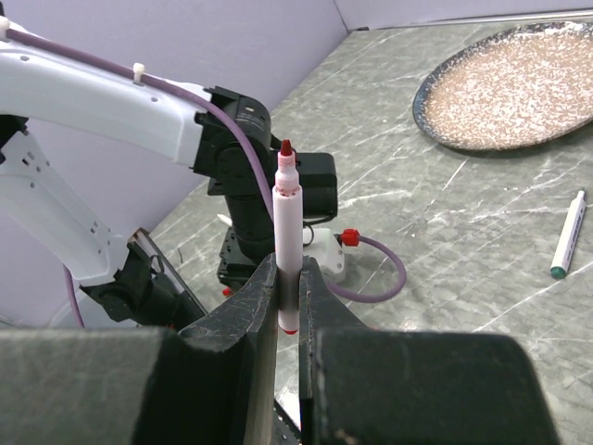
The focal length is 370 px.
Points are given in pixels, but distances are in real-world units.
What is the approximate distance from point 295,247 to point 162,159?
74.0 cm

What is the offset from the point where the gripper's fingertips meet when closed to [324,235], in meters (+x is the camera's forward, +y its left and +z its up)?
(0.289, -0.031, 0.000)

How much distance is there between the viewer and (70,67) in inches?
11.20

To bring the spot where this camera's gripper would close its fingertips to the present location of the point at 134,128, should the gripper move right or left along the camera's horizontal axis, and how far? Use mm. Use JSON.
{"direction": "left", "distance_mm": 138}

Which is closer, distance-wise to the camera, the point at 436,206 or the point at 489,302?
the point at 489,302

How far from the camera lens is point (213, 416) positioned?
49mm

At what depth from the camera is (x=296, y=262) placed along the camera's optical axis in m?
0.124

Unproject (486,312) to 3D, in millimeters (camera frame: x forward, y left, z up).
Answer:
(359, -182, -92)

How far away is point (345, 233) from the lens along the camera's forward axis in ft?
1.491

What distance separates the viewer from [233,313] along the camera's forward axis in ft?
0.286

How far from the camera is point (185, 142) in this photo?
31.1 centimetres

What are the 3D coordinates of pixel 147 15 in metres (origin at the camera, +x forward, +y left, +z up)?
(0.679, 0.294, 0.387)

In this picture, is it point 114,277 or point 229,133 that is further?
point 114,277

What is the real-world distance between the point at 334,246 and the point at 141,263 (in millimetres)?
274

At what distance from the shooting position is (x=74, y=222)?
405mm

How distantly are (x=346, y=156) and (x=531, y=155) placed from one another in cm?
27.2

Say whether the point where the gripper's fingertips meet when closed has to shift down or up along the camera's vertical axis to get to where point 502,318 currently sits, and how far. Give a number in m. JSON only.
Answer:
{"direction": "down", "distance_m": 0.076}

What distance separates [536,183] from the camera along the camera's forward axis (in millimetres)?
419

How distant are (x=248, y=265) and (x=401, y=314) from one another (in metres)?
0.186

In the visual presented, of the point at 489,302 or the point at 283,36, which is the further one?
the point at 283,36

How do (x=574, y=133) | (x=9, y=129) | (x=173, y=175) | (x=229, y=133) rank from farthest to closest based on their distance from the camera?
(x=173, y=175) > (x=574, y=133) > (x=9, y=129) > (x=229, y=133)

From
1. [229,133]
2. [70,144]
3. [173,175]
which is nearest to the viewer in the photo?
[229,133]

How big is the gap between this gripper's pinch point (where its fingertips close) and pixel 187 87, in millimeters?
244

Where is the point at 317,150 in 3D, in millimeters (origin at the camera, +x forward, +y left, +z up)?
(670, -25, 129)

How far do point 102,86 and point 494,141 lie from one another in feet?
1.476

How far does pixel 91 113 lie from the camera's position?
297 millimetres

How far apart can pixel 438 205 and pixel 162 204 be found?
60.0cm
